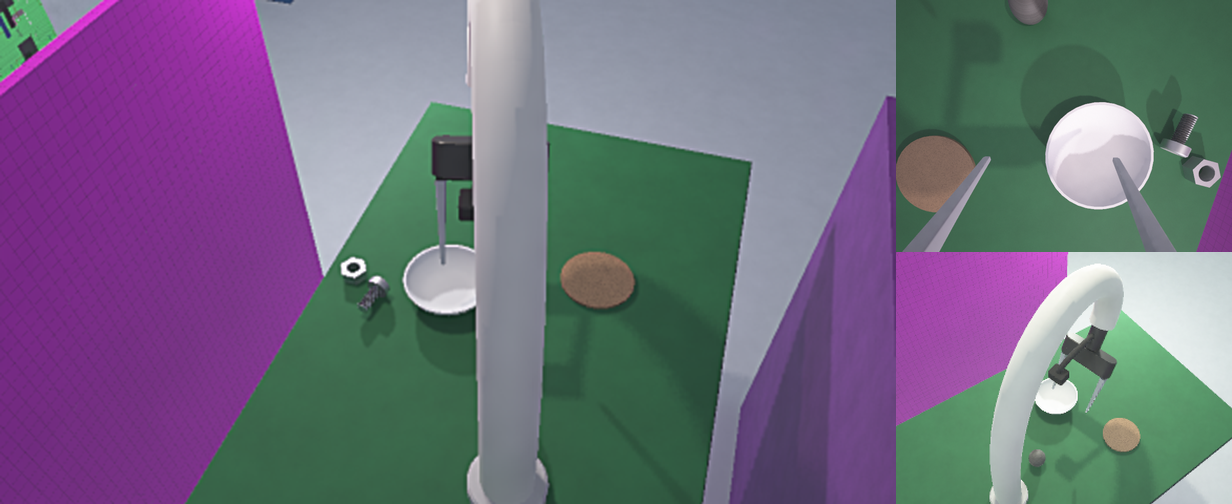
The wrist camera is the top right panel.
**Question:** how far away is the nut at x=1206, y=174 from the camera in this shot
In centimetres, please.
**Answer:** 20.1 centimetres

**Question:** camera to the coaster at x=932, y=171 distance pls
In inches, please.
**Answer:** 7.8 inches

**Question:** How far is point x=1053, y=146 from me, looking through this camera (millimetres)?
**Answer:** 180 millimetres

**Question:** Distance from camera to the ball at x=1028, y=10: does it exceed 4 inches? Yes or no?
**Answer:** yes

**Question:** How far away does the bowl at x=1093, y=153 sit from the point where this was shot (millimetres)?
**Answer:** 199 millimetres

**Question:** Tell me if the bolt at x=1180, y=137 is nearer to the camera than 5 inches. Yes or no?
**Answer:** no

